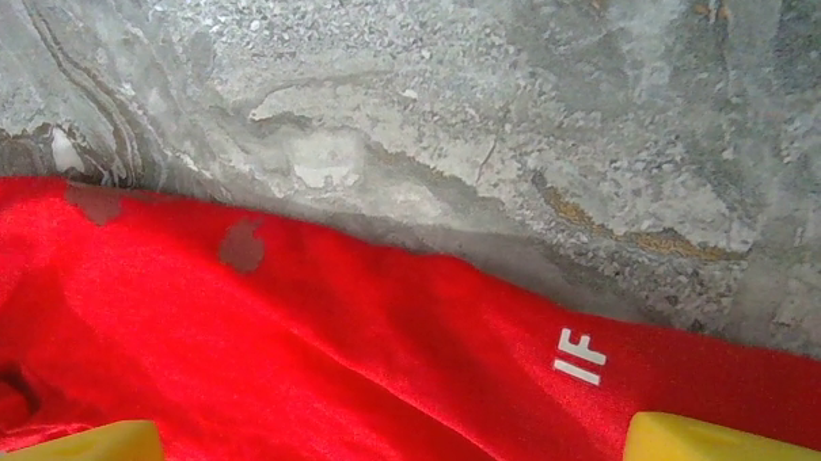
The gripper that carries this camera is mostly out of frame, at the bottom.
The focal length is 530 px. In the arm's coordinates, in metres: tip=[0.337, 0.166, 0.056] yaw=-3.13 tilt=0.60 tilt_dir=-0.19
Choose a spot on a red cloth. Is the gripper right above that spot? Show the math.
Red cloth: pixel (361, 404)
Going straight down, the gripper lands at: (462, 371)
Offset right in the image: about -0.029 m
Offset up in the image: about -0.021 m
Image right, in the arm's axes = (cos(yaw), sin(yaw)) = (cos(-3.13), sin(-3.13)) = (-1.000, -0.012)
Image up, in the arm's axes = (-sin(yaw), cos(yaw)) = (0.012, -1.000)
Move = offset right * image right + offset up * image up = -0.029 * (-1.000, -0.012) + (-0.021) * (0.012, -1.000) = (0.029, 0.021) m
New position = tip + move = (0.337, 0.166) + (0.029, 0.021) = (0.366, 0.187) m
Distance to move = sqrt(0.029^2 + 0.021^2) = 0.036 m
Lined up (within 0.02 m)? 0.036 >= 0.02, so no
